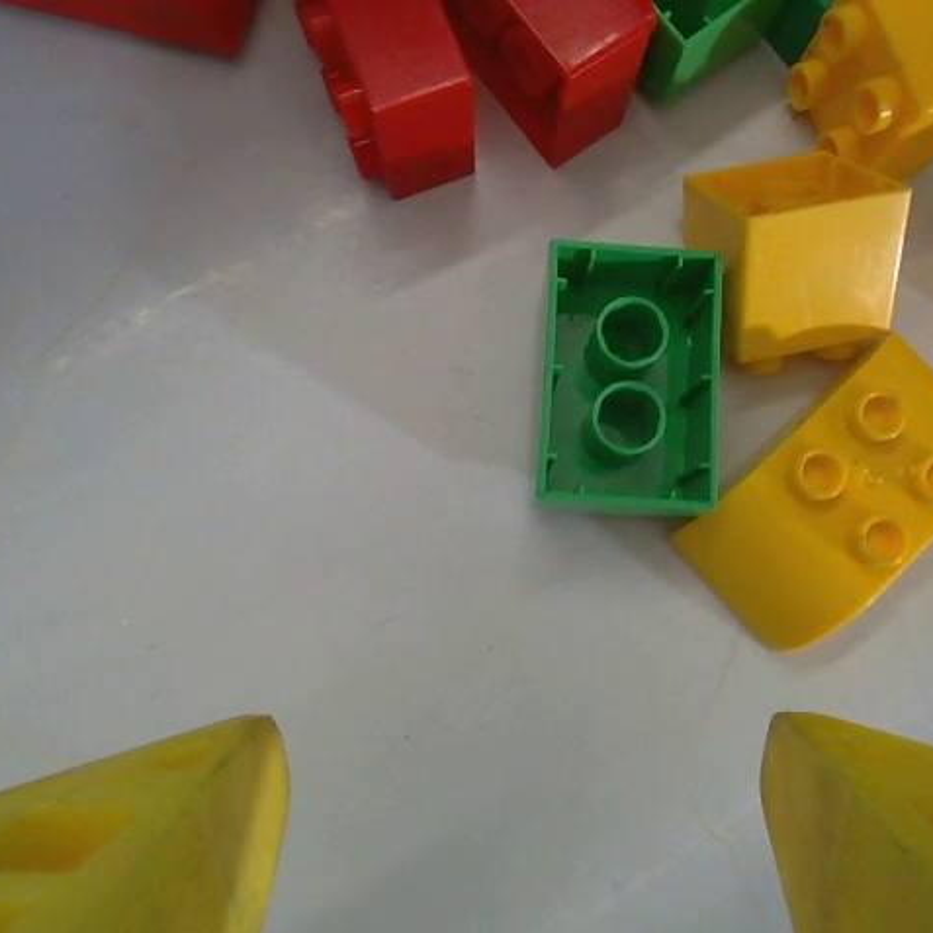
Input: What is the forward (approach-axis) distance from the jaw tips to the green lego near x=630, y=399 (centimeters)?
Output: approximately 6.3 centimeters
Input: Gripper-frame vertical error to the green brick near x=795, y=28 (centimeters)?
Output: up: 8.6 centimeters
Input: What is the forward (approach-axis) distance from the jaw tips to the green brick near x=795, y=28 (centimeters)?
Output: approximately 11.9 centimeters
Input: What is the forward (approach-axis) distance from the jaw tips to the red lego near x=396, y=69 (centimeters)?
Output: approximately 8.2 centimeters
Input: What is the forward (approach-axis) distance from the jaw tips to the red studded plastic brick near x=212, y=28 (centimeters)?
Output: approximately 10.9 centimeters
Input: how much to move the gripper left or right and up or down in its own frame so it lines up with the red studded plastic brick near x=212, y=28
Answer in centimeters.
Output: left: 6.3 centimeters / up: 8.6 centimeters
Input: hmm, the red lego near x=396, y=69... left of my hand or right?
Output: left
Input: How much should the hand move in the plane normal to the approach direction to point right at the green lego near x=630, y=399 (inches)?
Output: right: 0.8 inches / up: 0.9 inches
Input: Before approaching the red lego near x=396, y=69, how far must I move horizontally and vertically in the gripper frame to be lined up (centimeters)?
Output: left: 2.2 centimeters / up: 7.7 centimeters
